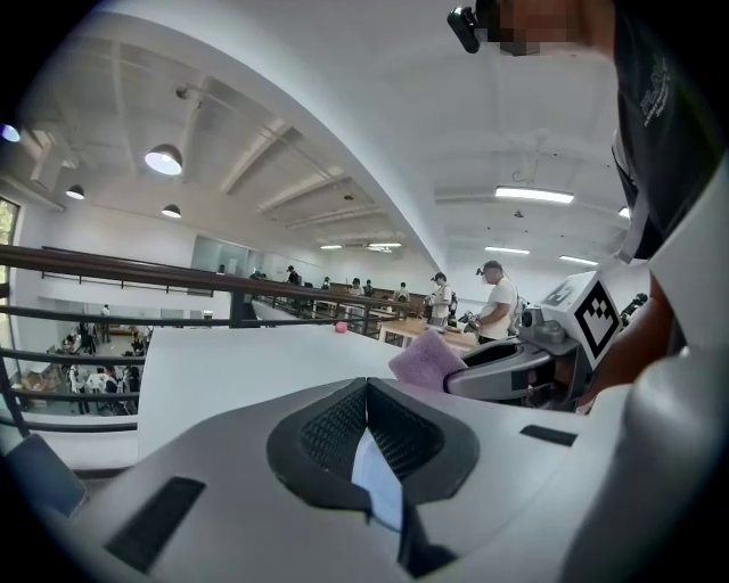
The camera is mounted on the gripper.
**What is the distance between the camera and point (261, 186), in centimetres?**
About 415.9 cm

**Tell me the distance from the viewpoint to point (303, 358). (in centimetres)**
About 58.7 cm

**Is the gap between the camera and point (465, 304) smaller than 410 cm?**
Nope

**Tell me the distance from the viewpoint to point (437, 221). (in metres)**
About 4.138 m

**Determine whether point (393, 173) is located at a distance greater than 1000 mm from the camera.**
Yep

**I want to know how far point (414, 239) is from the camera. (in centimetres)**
About 298.2 cm

